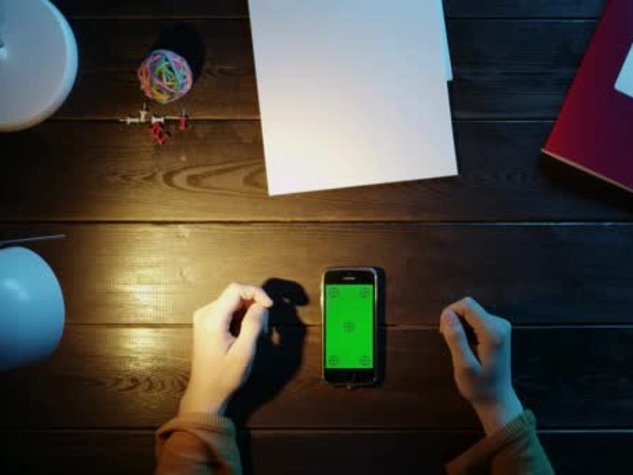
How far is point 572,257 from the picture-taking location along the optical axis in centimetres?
84

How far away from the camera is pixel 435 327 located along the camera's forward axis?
2.75ft

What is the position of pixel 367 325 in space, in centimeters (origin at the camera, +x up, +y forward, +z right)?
(-12, 82, 7)

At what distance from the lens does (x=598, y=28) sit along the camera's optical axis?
84 centimetres

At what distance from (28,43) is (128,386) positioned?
477 millimetres

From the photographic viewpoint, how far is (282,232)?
842 mm

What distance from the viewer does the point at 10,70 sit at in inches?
29.3

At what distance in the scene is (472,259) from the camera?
840mm

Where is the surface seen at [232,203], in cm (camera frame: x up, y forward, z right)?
(5, 84, -12)

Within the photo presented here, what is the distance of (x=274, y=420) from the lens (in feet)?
2.74

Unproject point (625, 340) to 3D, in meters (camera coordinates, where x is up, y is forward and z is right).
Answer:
(-0.15, 0.84, 0.45)

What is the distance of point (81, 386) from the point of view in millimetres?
843

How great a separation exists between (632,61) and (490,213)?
0.96 ft

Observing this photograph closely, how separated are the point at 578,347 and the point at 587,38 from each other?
451mm

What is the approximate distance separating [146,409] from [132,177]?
332 mm

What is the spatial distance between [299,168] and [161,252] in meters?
0.23

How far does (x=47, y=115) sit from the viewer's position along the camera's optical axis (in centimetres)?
81

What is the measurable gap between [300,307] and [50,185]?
396mm
